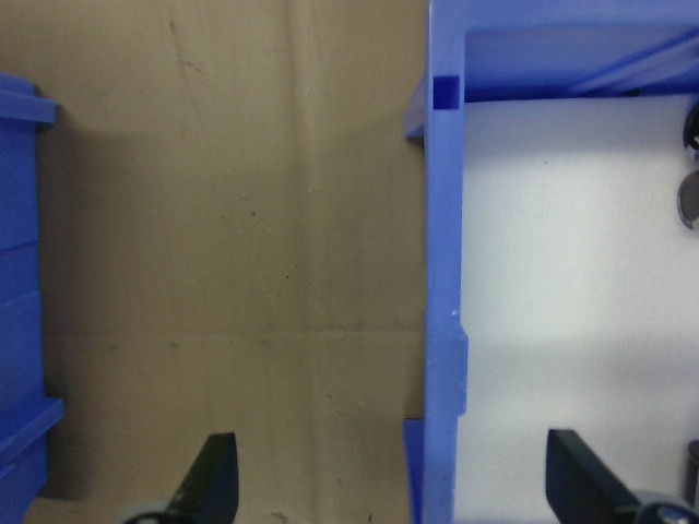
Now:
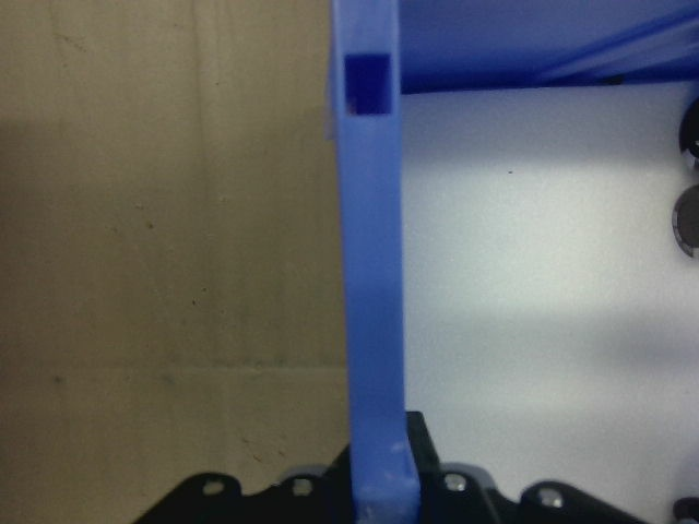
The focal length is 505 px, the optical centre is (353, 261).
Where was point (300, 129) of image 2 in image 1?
[376, 129]
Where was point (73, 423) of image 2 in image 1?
[185, 382]
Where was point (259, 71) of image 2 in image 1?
[342, 84]
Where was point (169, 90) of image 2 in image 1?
[269, 101]
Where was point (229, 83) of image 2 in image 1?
[318, 94]
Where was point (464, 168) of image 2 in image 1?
[513, 157]
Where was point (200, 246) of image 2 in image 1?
[293, 229]
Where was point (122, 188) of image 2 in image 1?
[230, 183]
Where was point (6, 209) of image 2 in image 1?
[135, 202]
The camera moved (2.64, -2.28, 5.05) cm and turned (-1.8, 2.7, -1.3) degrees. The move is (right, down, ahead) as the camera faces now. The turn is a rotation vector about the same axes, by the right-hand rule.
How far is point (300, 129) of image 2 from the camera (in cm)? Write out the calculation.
Same point in image 1: (376, 129)
Lens distortion: small
With the camera's turn undone = (376, 129) rotated by (1.8, -2.7, 1.3) degrees = (355, 112)
Disparity in x = 355 - 300 = 55 px
Pixels from centre = 355 - 353 = 2 px
Depth = (focal length * move right - pixels from centre * move ahead) / disparity = (505 * 2.64 - 2 * 5.05) / 55 = (1333.2 - 10.1) / 55 = 1323.1 / 55 = 24.1 cm
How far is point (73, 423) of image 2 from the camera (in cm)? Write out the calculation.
Same point in image 1: (185, 382)
Lens distortion: small
With the camera's turn undone = (185, 382) rotated by (1.8, -2.7, 1.3) degrees = (157, 363)
Disparity in x = 157 - 73 = 84 px
Pixels from centre = 157 - 353 = -196 px
Depth = (focal length * move right - pixels from centre * move ahead) / disparity = (505 * 2.64 - (-196) * 5.05) / 84 = (1333.2 - (-989.8)) / 84 = 2323 / 84 = 27.7 cm
